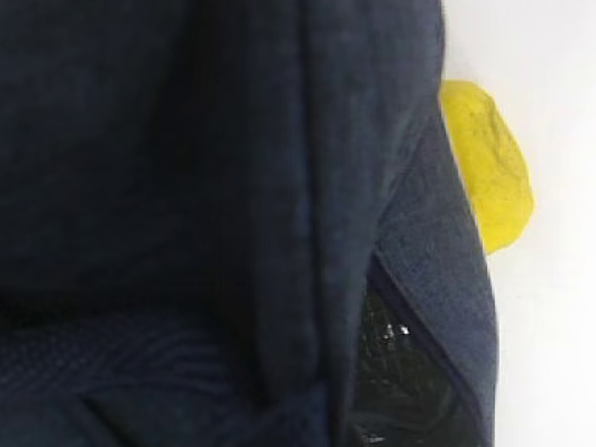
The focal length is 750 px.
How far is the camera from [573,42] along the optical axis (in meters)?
0.329

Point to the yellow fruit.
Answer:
(491, 167)

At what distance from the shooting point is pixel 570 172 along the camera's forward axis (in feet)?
1.116

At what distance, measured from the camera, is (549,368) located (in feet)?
1.109

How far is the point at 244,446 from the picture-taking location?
97 mm

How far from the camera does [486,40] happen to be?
316 millimetres

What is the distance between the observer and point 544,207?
0.337 metres
